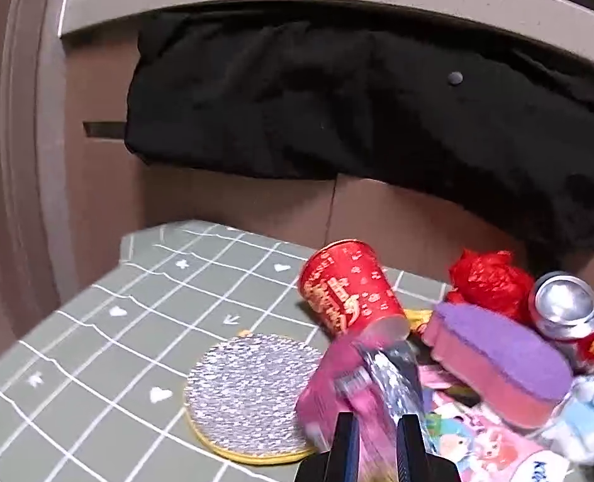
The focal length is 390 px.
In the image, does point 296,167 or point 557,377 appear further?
point 296,167

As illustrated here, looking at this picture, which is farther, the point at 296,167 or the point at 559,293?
the point at 296,167

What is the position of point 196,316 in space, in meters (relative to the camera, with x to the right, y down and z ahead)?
(-0.088, 0.061, 0.320)

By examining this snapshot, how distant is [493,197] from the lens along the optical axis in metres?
0.328

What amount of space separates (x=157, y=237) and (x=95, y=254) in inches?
8.55

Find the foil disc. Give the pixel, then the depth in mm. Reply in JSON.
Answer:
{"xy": [252, 392], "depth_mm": 229}

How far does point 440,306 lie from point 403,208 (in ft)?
0.579

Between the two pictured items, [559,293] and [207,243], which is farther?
[207,243]

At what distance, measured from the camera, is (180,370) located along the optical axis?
260 millimetres

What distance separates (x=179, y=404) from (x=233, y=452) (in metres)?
0.059

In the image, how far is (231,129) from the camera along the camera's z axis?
0.414 m

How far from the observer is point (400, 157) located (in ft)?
1.228

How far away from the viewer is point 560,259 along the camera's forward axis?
13.14 inches

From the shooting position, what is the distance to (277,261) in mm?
413

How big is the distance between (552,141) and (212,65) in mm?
357

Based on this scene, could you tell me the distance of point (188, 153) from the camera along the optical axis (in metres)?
0.431

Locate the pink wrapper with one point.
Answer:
[352, 395]

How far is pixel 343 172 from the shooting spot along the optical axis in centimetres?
41.7

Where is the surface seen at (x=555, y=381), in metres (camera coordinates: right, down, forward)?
(0.162, 0.084, 0.192)
